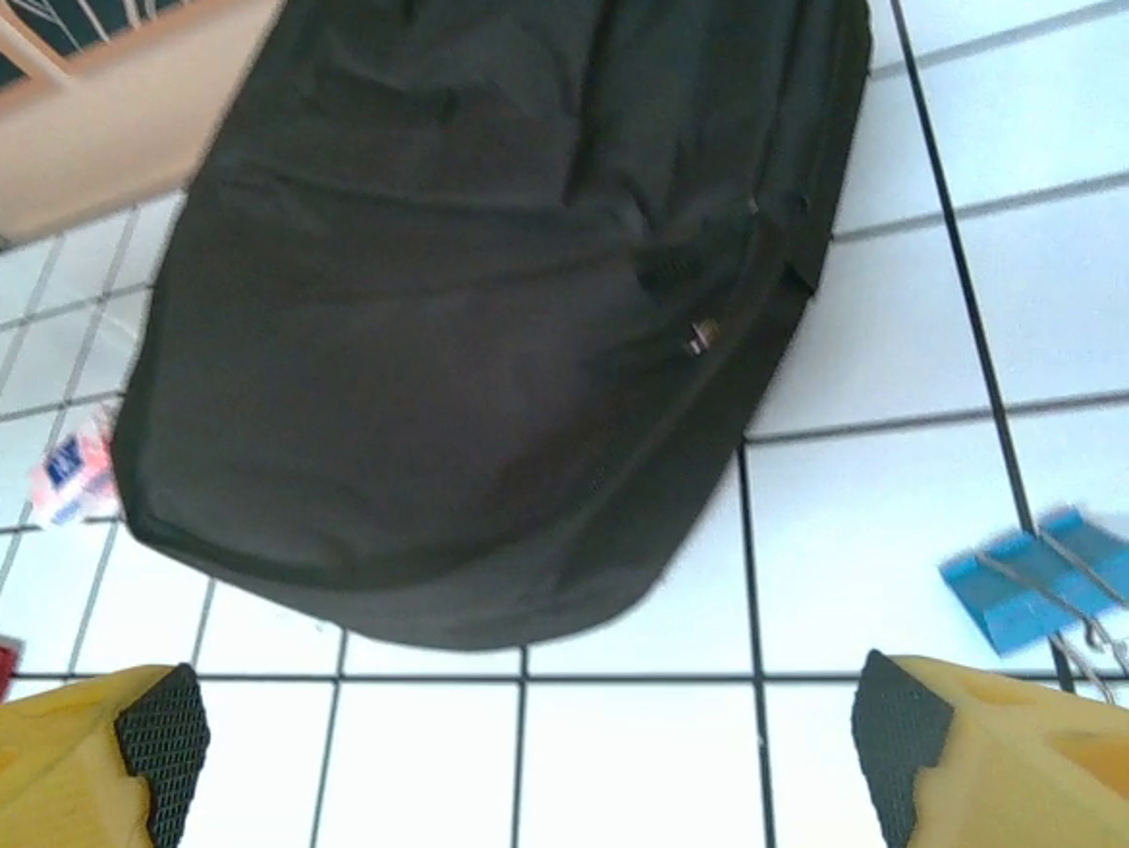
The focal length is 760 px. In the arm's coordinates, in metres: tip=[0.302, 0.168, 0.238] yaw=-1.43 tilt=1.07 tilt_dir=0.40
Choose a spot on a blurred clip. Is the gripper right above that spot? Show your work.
Blurred clip: pixel (1031, 586)
Where the gripper would land: (796, 814)
Offset right in the picture ≈ 0.090 m
Offset up in the picture ≈ 0.062 m
Picture right, in the arm's axes = (cos(yaw), sin(yaw)) = (cos(-1.43), sin(-1.43)) = (0.140, -0.990)
Picture up, in the arm's axes = (-sin(yaw), cos(yaw)) = (0.990, 0.140)
Move = offset right × picture right + offset up × picture up = 0.090 × (0.140, -0.990) + 0.062 × (0.990, 0.140) = (0.074, -0.080) m
New position = tip + move = (0.302, 0.168) + (0.074, -0.080) = (0.376, 0.088) m
Distance to move = √(0.074² + (-0.080)²) = 0.109 m
Lined up (within 0.02 m)? 0.109 ≥ 0.02, so no
